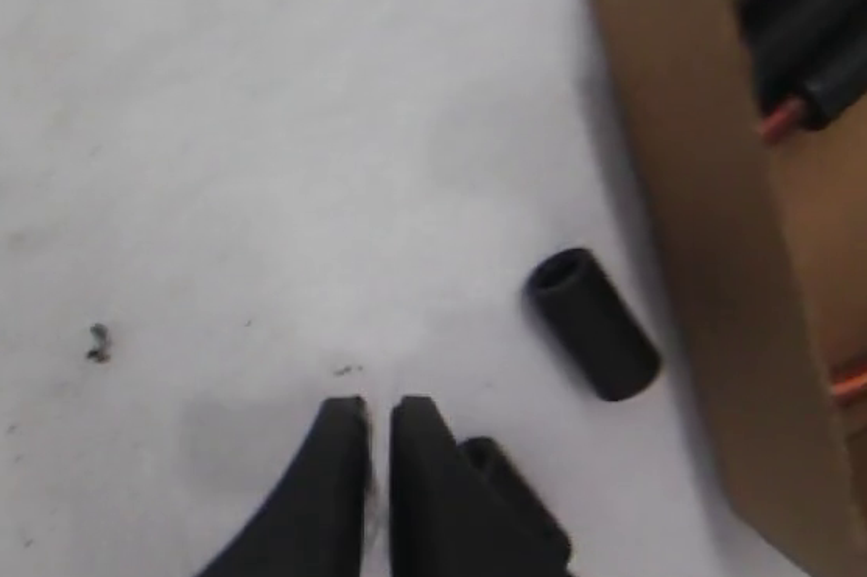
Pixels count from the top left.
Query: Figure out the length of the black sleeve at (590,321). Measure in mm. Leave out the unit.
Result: 39
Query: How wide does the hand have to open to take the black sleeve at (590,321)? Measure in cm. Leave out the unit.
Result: 1.9
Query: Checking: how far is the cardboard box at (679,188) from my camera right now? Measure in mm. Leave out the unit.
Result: 175
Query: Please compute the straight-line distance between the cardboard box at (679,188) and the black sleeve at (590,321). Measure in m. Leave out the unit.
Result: 0.036
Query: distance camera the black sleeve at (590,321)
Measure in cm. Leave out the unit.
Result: 17.8
